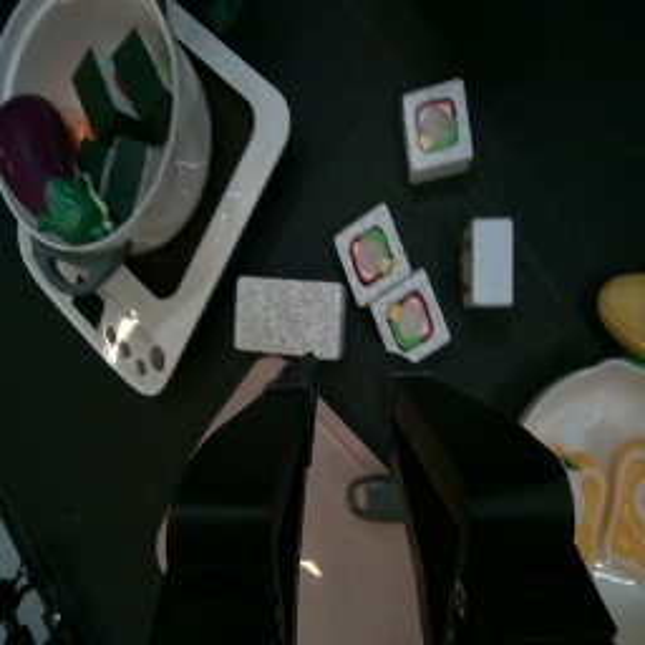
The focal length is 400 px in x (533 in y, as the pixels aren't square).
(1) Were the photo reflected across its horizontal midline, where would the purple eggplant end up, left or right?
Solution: left
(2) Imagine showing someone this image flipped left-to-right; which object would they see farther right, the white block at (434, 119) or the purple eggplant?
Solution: the purple eggplant
